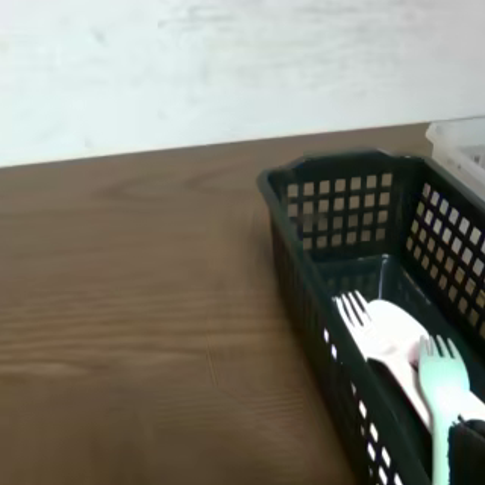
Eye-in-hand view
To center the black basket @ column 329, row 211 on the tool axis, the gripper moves 9 cm to the right and 5 cm down.
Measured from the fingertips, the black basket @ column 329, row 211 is 30 cm away.
